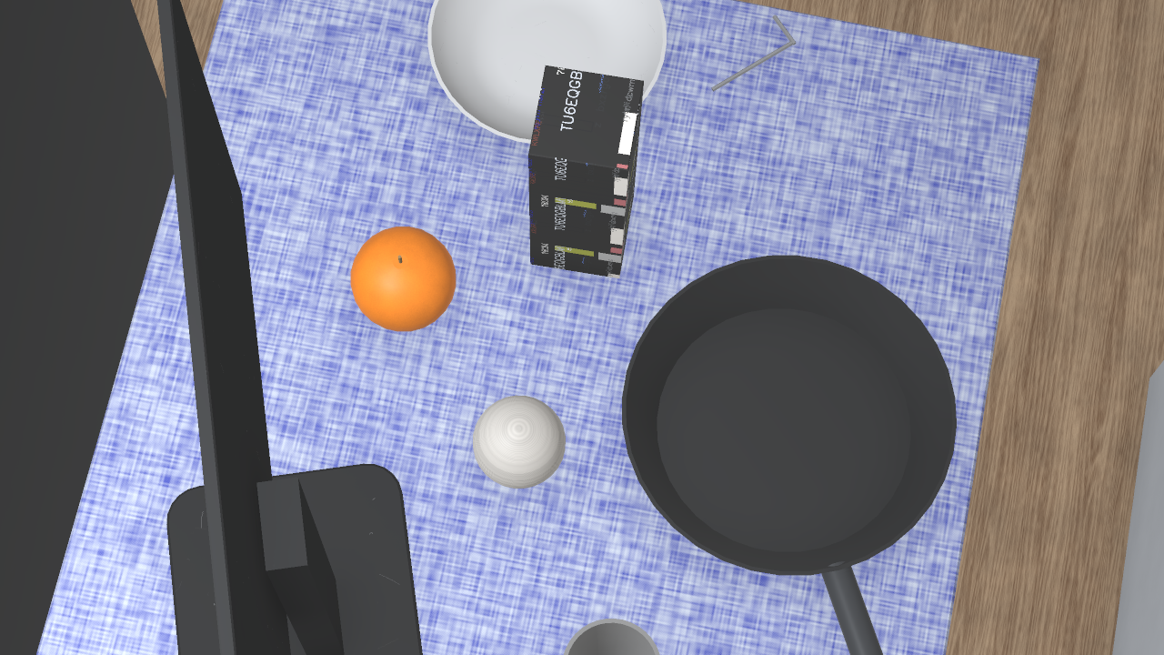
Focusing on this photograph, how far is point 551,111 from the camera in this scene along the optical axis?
5.235ft

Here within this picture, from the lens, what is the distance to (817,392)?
5.734 feet

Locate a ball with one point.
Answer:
(518, 441)

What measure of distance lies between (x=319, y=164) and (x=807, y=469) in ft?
1.429

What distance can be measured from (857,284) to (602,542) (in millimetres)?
265

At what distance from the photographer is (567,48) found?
6.025 ft

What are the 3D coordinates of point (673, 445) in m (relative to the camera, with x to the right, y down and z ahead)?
(0.067, 0.086, 1.733)

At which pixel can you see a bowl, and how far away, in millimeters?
(529,36), 1839 millimeters

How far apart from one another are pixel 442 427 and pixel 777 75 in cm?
38.1

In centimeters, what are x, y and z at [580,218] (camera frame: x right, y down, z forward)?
(-0.1, -7.7, 167.8)

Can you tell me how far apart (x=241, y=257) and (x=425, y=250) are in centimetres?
18.5

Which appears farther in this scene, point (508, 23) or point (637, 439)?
point (508, 23)

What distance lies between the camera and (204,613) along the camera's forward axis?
168.1cm

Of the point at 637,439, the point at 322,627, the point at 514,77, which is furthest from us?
the point at 514,77

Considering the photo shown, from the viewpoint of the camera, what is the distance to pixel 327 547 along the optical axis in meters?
1.698

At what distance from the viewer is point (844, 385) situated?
1750mm

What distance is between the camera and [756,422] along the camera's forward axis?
1739 millimetres

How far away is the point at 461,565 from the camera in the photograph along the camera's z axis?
5.596 feet

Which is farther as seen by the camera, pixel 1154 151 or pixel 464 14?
pixel 1154 151
